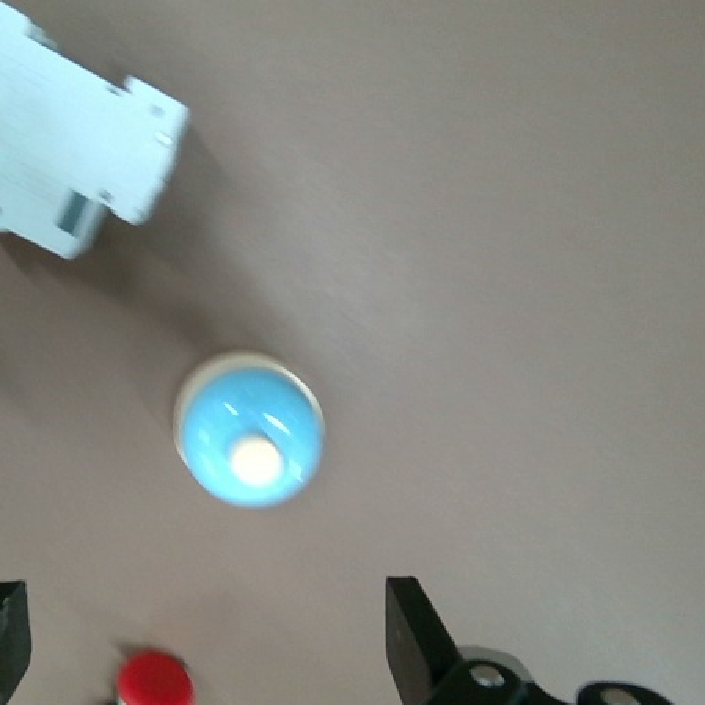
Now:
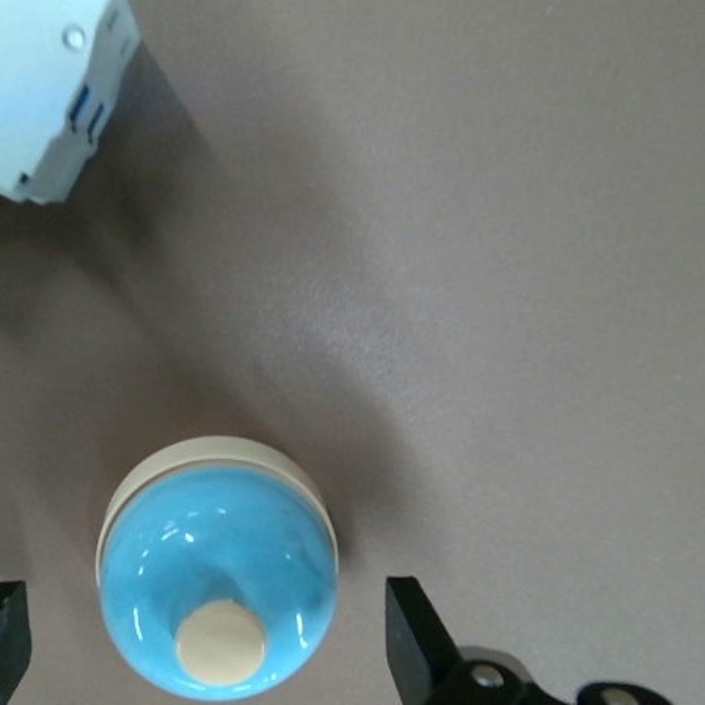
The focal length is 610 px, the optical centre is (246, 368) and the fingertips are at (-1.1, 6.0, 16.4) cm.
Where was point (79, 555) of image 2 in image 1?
[163, 432]
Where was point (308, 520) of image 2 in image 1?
[306, 403]
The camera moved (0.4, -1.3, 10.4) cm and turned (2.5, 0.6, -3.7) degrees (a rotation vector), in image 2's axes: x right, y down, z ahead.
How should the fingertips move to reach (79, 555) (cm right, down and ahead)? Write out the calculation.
Same point in image 1: (163, 432)
Lens distortion: small
With the camera's turn undone = (163, 432) rotated by (-2.5, -0.6, 3.7) degrees = (151, 453)
Disparity in y = 453 - 555 = -102 px
Pixels from centre = 453 - 368 = 85 px
Depth = (focal length · move down - pixels from centre · move ahead) / disparity = (610 · (-1.3) - 85 · 10.4) / (-102) = (-793 - 884) / (-102) = -1677 / (-102) = 16.4 cm
Right of the camera = (x - centre x) · depth / focal length = (79 - 246) · 16.4 / 610 = -4.5 cm
Down from the camera = (y - centre y) · depth / focal length = (555 - 368) · 16.4 / 610 = 5.0 cm
From the fingertips = (right, down, depth) - fingertips = (-4.5, 5.0, 16.4) - (-1.1, 6.0, 16.4) = (-3.4, -1.0, 0.0) cm
Between the fingers? maybe
